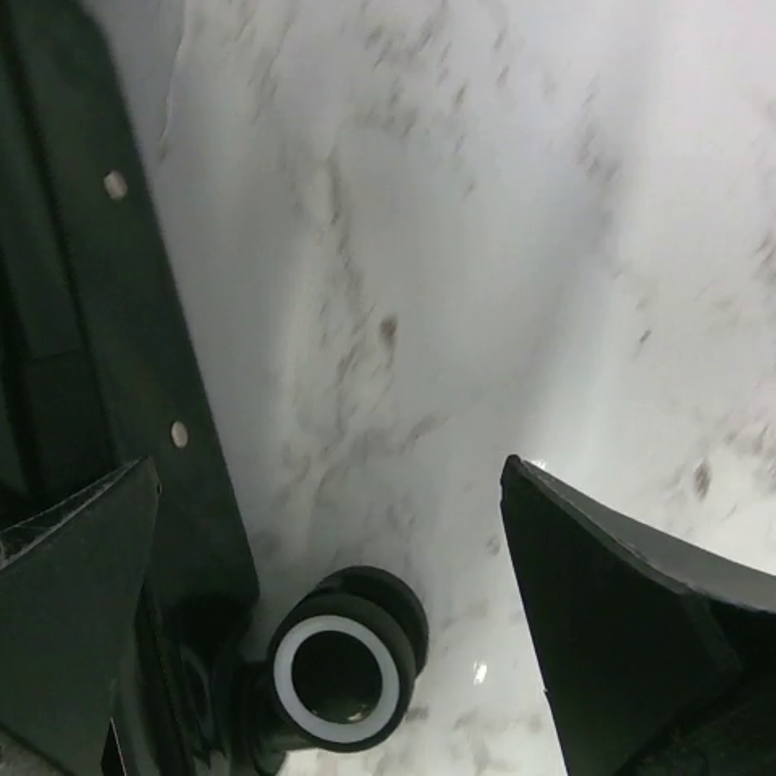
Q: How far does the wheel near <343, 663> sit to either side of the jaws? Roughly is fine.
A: Right by 5 millimetres.
